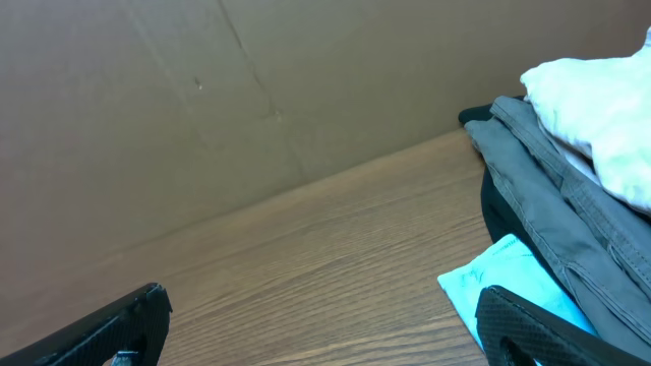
Question: With depth held fixed, what translation aligns the gripper with the white fabric near <588, 96> (m)?
Answer: 0.289 to the right, then 0.008 up

Question: Along the approach direction, how far must the gripper still advance to reach the white fabric near <588, 96> (m)? Just the number.
Answer: 0.295

